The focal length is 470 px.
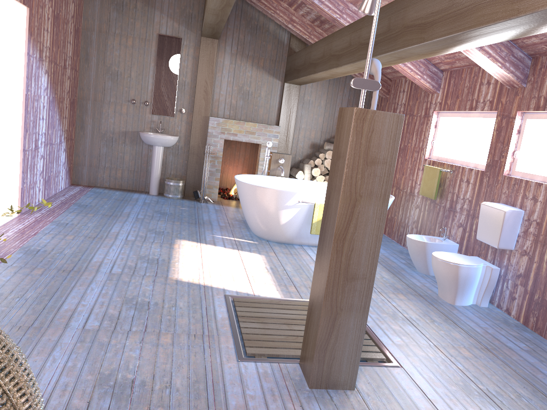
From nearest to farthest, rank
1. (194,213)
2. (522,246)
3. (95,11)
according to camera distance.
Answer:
(522,246) < (194,213) < (95,11)

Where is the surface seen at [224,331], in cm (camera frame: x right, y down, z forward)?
(-31, 81, 304)

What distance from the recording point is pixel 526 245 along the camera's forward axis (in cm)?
396

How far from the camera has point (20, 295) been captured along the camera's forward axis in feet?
10.3

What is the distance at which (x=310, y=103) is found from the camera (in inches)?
304

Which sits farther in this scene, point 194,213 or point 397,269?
point 194,213

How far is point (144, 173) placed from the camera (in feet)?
24.5

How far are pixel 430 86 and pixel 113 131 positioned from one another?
4.63 meters

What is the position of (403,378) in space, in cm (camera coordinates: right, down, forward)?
(76, 101, 275)

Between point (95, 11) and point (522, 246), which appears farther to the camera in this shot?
point (95, 11)

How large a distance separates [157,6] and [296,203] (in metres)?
4.00

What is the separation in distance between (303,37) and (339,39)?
208cm

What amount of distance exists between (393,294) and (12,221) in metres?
3.86

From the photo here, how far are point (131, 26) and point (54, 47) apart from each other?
5.24 ft

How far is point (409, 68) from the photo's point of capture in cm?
556

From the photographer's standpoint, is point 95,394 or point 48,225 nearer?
point 95,394

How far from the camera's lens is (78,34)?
6.78 m

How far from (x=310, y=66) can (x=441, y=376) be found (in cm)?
420

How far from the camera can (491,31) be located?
2498 mm

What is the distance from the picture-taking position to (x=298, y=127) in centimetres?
775

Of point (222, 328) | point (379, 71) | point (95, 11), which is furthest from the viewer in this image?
point (95, 11)

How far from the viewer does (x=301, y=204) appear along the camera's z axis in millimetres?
5182

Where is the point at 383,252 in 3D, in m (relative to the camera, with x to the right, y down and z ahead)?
(1.32, 0.57, 5.68)
